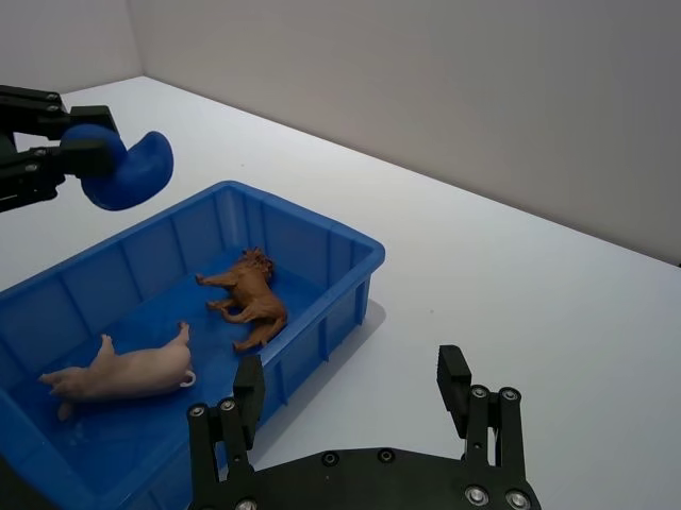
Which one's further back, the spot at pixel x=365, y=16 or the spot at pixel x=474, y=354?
the spot at pixel x=365, y=16

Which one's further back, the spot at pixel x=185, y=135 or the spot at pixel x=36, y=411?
the spot at pixel x=185, y=135

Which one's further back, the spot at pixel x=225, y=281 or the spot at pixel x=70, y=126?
the spot at pixel x=225, y=281

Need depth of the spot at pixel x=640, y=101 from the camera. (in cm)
~38.5 centimeters

